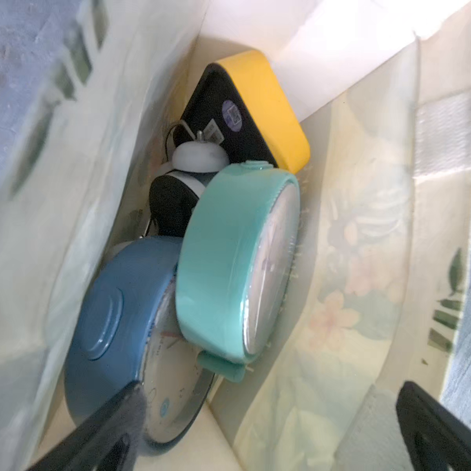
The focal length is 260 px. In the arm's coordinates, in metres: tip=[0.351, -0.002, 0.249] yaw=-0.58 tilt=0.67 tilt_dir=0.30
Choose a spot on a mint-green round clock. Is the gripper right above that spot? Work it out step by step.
Mint-green round clock: at (238, 242)
Spot straight below the gripper: (229, 345)
Error right in the image ≈ 0.003 m
Error up in the image ≈ 0.051 m
Image right, in the arm's axes = (cos(yaw), sin(yaw)) = (cos(-0.58), sin(-0.58)) = (0.836, -0.548)
Image up, in the arm's axes = (-sin(yaw), cos(yaw)) = (0.548, 0.836)
Move = error right · image right + error up · image up = 0.003 · (0.836, -0.548) + 0.051 · (0.548, 0.836) = (0.030, 0.041) m
New position = tip + move = (0.351, -0.002) + (0.030, 0.041) = (0.381, 0.039) m
Length of the move = √(0.030² + 0.041²) = 0.051 m
Lined up (within 0.02 m)? 0.051 ≥ 0.02, so no
